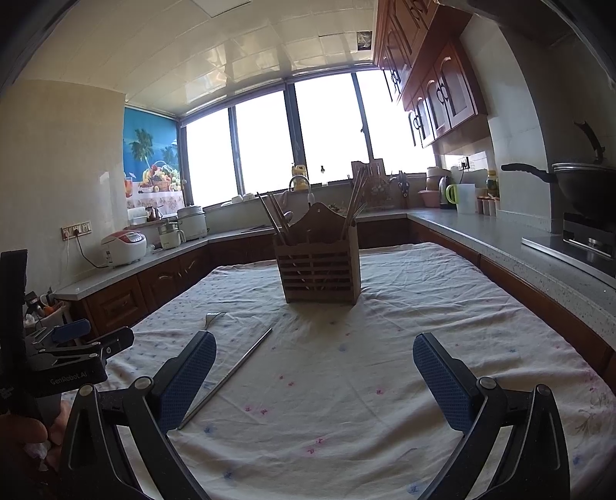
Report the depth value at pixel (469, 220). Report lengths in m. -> It's roughly 0.824m from the lens.
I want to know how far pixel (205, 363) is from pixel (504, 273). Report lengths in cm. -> It comes to 52.6cm.
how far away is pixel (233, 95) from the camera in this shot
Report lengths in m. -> It's 1.994m away.
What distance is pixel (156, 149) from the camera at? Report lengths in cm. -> 182.7cm, roughly.
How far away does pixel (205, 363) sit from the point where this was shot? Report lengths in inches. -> Approximately 3.6in.
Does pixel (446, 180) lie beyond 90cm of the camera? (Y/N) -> Y.
